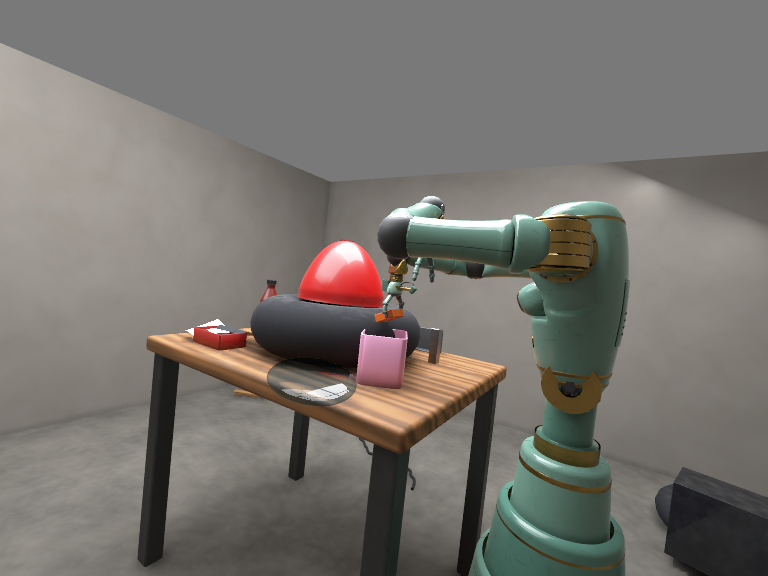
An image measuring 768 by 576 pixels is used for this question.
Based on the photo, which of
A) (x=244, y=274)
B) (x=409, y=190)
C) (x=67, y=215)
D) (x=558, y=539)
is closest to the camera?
(x=558, y=539)

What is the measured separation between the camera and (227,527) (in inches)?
56.01

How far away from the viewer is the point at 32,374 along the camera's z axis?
1980 mm

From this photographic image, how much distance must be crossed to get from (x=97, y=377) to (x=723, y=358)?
3811 millimetres

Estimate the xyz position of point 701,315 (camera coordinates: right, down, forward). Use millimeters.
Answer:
(1933, 167, 2173)

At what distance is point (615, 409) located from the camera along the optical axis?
7.852 feet

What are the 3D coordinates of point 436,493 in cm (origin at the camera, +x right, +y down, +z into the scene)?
(26.5, 103.6, 179.9)

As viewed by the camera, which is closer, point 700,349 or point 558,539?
point 558,539

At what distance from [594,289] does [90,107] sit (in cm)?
273.0

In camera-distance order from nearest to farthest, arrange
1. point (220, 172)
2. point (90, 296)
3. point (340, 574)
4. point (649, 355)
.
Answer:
point (340, 574) → point (90, 296) → point (649, 355) → point (220, 172)

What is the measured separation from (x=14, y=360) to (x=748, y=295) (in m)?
4.107

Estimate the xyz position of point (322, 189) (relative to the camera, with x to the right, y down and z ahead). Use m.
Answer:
(-0.641, -1.027, 3.721)

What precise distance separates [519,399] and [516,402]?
0.034 metres

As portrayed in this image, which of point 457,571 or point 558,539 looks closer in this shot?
point 558,539

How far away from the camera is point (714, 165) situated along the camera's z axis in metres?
2.160

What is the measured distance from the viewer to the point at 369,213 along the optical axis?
3.525m

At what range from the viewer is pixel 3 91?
69.96 inches

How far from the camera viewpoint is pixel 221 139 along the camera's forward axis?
274.7 cm

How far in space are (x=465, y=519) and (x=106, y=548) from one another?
1283 mm

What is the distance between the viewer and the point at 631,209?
2.377m

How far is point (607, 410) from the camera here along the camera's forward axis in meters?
2.417

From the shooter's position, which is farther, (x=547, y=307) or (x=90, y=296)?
(x=90, y=296)

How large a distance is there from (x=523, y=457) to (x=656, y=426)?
2185 mm
